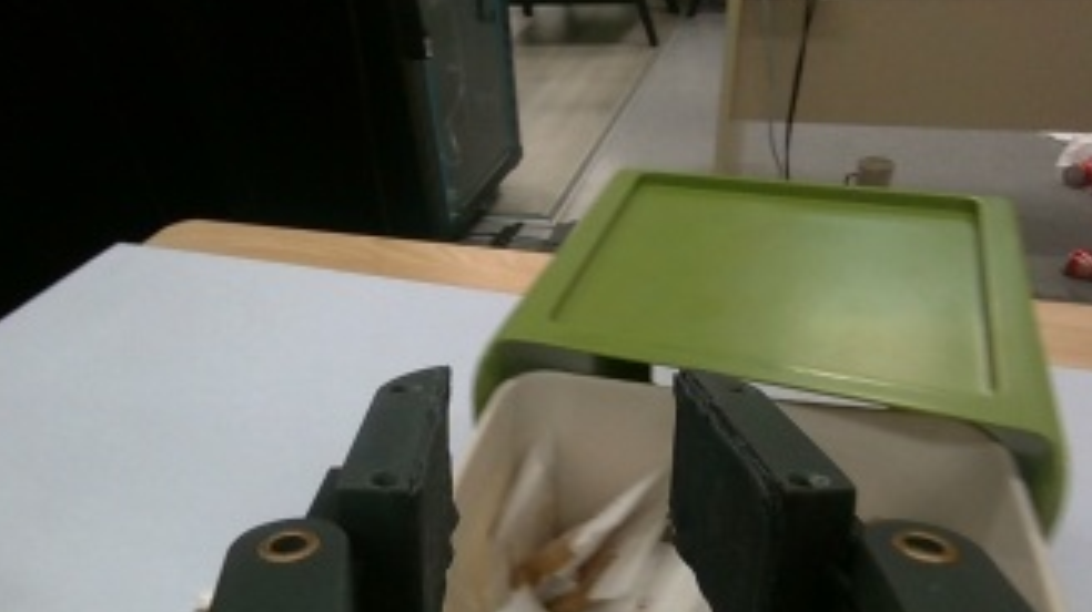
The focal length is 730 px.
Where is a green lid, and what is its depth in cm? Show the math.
Pixel: (827, 291)
Endpoints: (555, 264), (1047, 368)
Apparent size = √((1047 - 555)² + (368 - 264)²) = 503 px
True size ≈ 13.6 cm
Depth = focal length × true size / apparent size = 730 × 13.6 / 503 = 19.7 cm
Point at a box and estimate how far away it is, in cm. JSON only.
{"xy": [933, 473], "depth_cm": 19.0}
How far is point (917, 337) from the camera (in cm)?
19.6
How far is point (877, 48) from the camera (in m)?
1.297
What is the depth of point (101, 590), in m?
0.317
